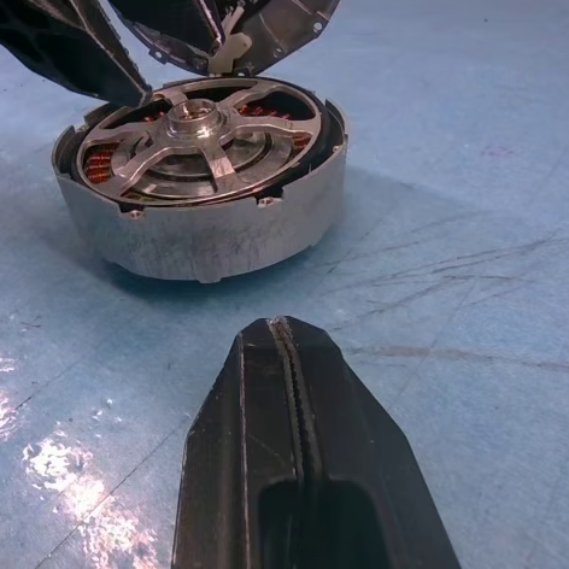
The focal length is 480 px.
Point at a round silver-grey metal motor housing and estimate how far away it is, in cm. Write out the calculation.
Position in the image: (210, 189)
Endpoints: (74, 220), (347, 136)
Apparent size = √((347 - 74)² + (220 - 136)²) = 286 px
True size ≈ 8.8 cm
Distance from the camera = focal length × true size / apparent size = 480 × 8.8 / 286 = 14.8 cm
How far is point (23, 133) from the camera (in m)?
0.251
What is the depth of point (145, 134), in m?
0.161
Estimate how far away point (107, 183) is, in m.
0.145
